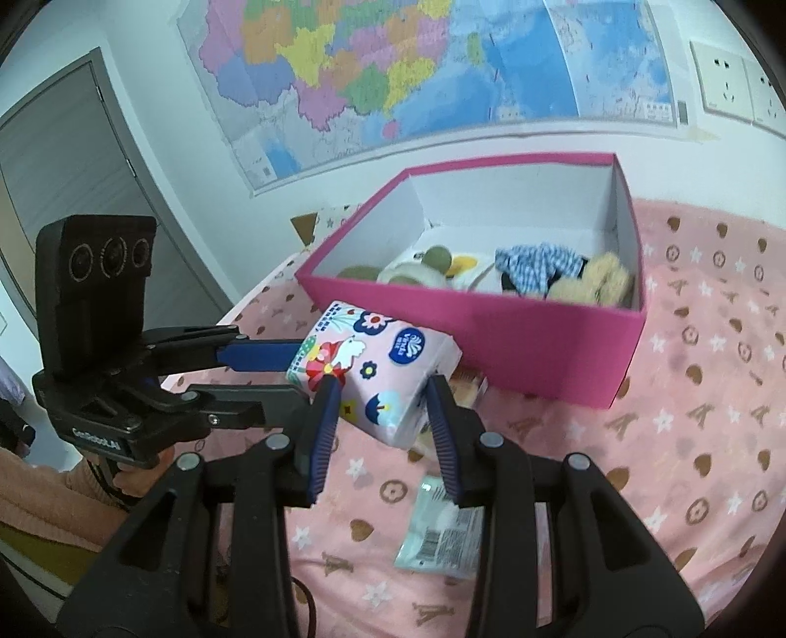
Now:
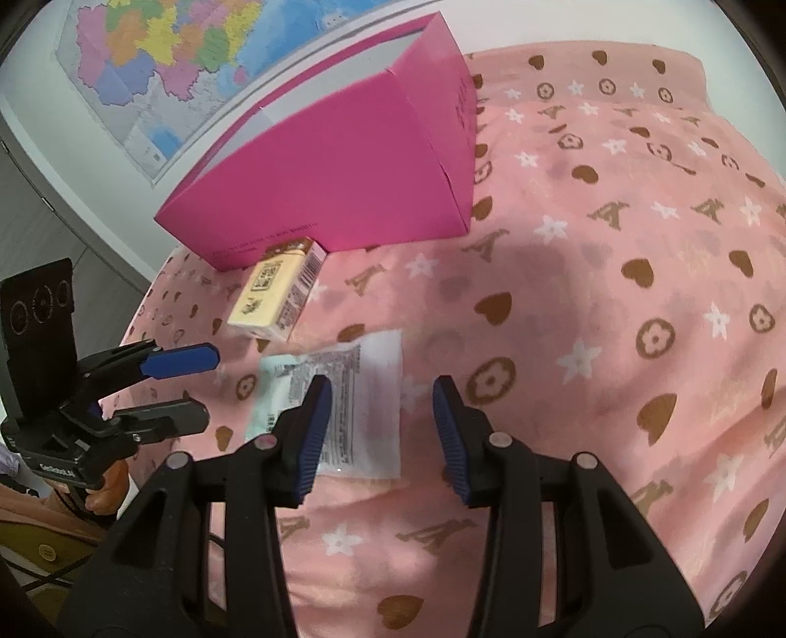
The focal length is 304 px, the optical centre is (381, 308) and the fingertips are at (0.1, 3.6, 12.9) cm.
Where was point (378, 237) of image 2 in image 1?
[535, 387]
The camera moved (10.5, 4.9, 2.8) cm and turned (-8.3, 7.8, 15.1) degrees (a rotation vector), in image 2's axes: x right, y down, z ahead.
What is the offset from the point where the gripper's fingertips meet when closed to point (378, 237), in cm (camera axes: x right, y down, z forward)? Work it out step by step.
Same point in image 1: (535, 387)
Lens distortion: too large to triangulate
Depth by eye ~ 19.6 cm
Right of the camera = (x - centre x) * depth / focal length = (378 - 381) * 19.6 / 304 = -0.2 cm
Down from the camera = (y - centre y) * depth / focal length = (237 - 308) * 19.6 / 304 = -4.6 cm
Offset = (right, down, depth) - fingertips = (-0.2, -4.6, 19.6) - (0.1, 3.6, 12.9) = (-0.3, -8.2, 6.7) cm
Between the fingers? no
